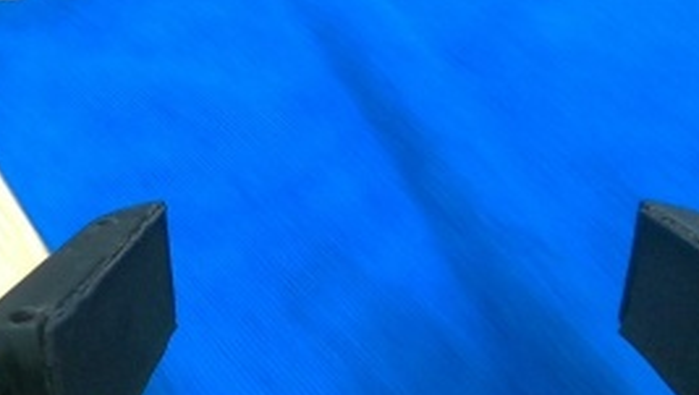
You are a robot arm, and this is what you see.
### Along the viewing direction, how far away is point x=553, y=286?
143 mm

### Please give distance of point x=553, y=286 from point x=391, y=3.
115 mm

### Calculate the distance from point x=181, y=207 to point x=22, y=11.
120 mm

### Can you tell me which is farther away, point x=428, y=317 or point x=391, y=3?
point x=391, y=3

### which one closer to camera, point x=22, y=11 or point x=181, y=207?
point x=181, y=207

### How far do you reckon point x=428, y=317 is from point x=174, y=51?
130 mm

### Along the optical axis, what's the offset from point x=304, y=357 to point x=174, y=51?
62 mm

